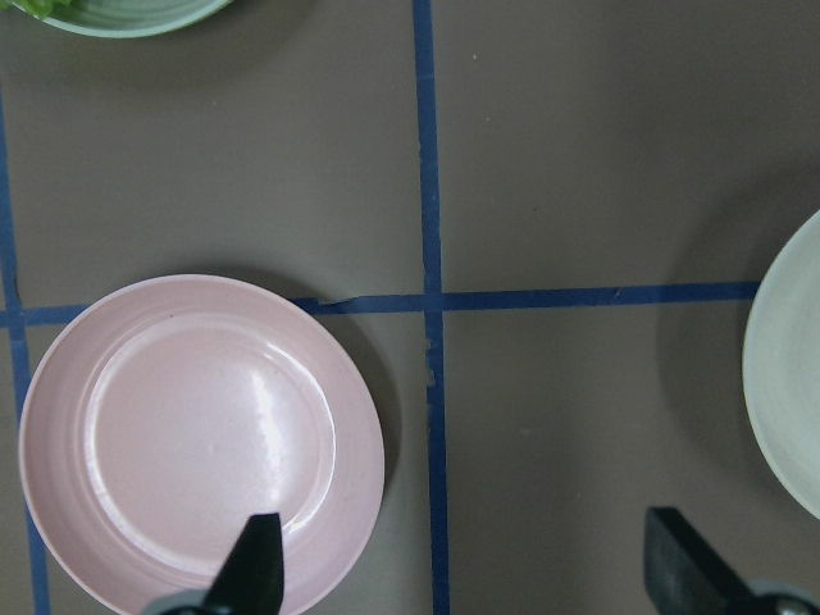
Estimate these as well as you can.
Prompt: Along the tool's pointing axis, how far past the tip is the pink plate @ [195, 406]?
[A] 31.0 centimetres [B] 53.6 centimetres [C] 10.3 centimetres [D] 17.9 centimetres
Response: [D]

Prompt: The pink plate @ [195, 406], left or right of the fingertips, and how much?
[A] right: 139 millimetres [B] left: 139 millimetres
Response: [B]

